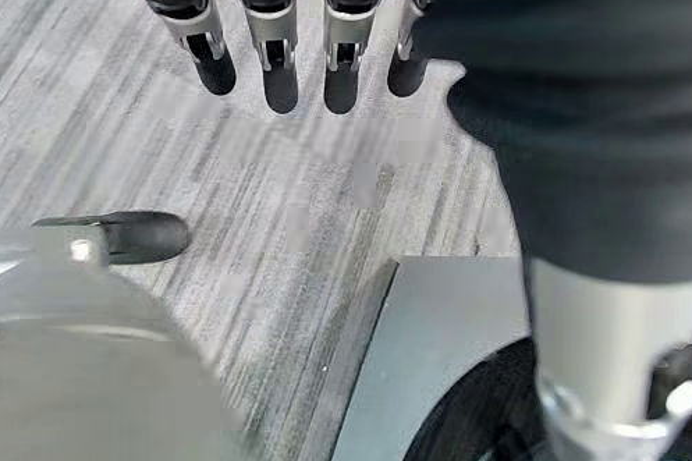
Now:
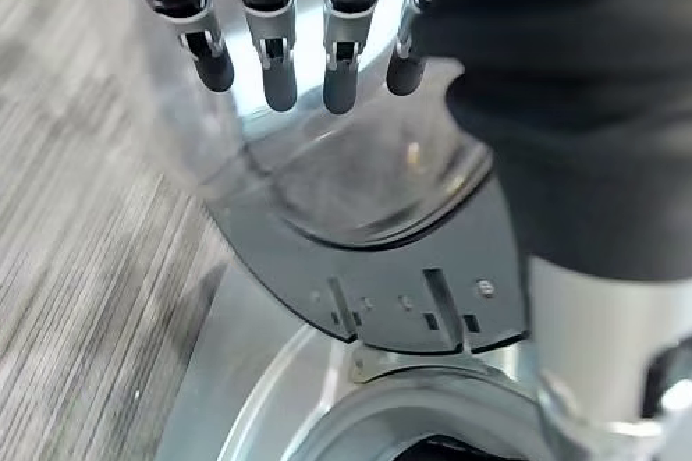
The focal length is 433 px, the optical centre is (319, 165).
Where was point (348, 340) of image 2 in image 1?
hidden
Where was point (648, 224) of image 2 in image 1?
on the gripper
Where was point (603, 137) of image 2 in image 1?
on the gripper
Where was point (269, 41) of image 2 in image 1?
on the gripper
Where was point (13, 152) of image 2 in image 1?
[238, 155]
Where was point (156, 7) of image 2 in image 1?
on the gripper
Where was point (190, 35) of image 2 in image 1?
on the gripper
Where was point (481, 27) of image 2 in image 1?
on the gripper
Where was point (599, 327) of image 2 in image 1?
on the gripper
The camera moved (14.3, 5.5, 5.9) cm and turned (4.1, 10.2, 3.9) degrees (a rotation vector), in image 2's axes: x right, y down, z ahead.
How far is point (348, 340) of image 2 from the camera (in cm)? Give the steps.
Match in image 1: hidden, so can't triangulate
Depth ≈ 35.3 cm
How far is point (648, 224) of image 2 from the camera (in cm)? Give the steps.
Match in image 1: it moves with the camera, so can't triangulate
Depth ≈ 6.8 cm
